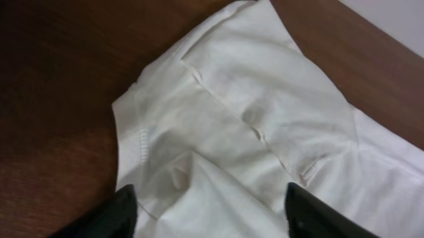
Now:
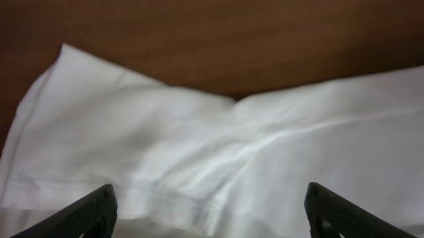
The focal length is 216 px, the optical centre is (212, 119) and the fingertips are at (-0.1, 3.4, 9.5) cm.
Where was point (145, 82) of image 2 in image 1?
[302, 57]
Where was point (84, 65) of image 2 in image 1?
[271, 16]
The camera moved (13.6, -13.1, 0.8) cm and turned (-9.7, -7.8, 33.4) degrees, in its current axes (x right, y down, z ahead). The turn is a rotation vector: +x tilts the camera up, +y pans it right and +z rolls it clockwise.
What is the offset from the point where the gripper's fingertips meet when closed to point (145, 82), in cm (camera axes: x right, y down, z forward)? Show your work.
Match in image 1: (302, 57)
Lens distortion: small
Without the rotation = (302, 57) rotated by (9.7, 7.8, -33.4) degrees = (278, -44)
Shift in x = 278 - 145 = 133 px
Pixels from centre = 278 - 212 = 66 px
Depth = (focal length * move right - pixels from centre * move ahead) / shift = (216 * 13.6 - 66 * 0.8) / 133 = (2937.6 - 52.8) / 133 = 2884.8 / 133 = 21.7 cm
Right of the camera = (x - centre x) * depth / focal length = (145 - 212) * 21.7 / 216 = -6.7 cm
Down from the camera = (y - centre y) * depth / focal length = (82 - 119) * 21.7 / 216 = -3.7 cm
From the fingertips = (right, down, depth) - fingertips = (-6.7, -3.7, 21.7) - (-0.1, 3.4, 9.5) = (-6.6, -7.1, 12.2) cm
Between the fingers? no
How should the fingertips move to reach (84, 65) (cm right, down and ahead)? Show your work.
Match in image 1: (271, 16)
Lens distortion: small
Without the rotation = (271, 16) rotated by (9.7, 7.8, -33.4) degrees = (222, -63)
Shift in x = 222 - 84 = 138 px
Pixels from centre = 222 - 212 = 10 px
Depth = (focal length * move right - pixels from centre * move ahead) / shift = (216 * 13.6 - 10 * 0.8) / 138 = (2937.6 - 8) / 138 = 2929.6 / 138 = 21.2 cm
Right of the camera ≈ -12.8 cm
Down from the camera ≈ -5.4 cm
From the fingertips = (right, down, depth) - fingertips = (-12.8, -5.4, 21.2) - (-0.1, 3.4, 9.5) = (-12.7, -8.8, 11.7) cm
Between the fingers? no
